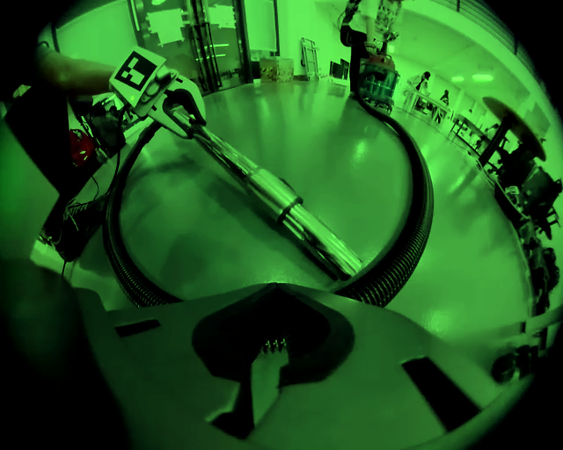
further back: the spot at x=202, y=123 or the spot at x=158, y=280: the spot at x=202, y=123
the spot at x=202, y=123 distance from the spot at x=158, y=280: 30.6 cm
